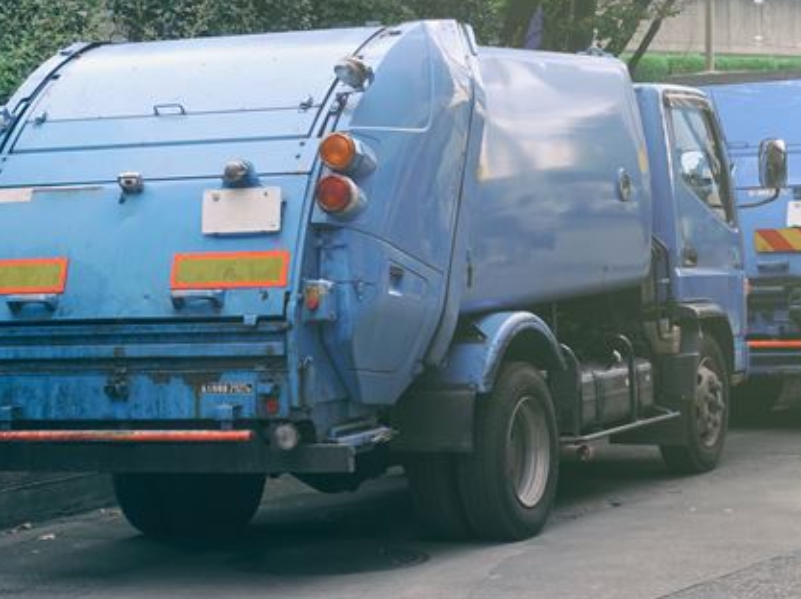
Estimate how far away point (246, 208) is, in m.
10.160
